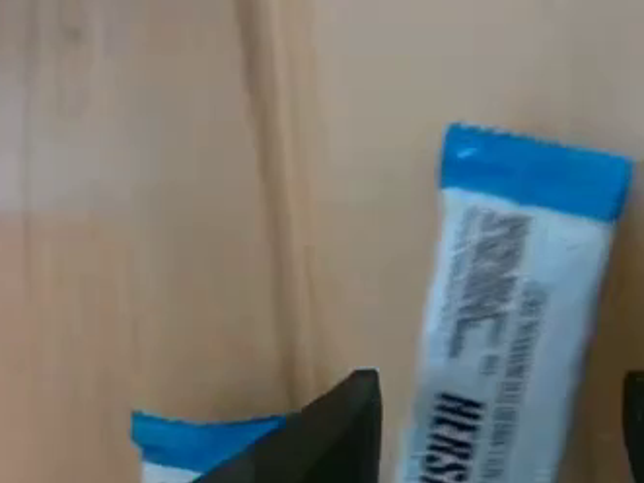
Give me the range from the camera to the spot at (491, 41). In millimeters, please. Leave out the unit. 118
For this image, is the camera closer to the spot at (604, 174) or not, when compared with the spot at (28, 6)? yes
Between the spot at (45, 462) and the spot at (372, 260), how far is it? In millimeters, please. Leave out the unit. 88
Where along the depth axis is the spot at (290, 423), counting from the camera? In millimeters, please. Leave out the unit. 84
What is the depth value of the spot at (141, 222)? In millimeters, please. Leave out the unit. 143
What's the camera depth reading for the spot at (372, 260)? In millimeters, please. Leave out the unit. 125
